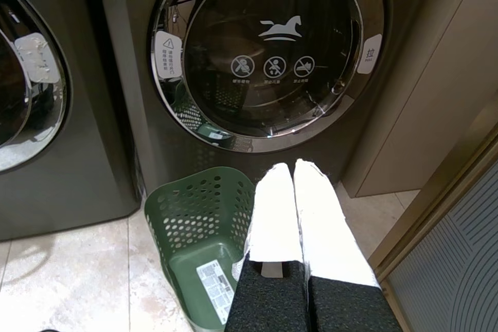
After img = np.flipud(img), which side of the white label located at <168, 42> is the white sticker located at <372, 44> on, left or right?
right

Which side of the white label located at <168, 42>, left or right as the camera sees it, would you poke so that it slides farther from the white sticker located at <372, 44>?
right

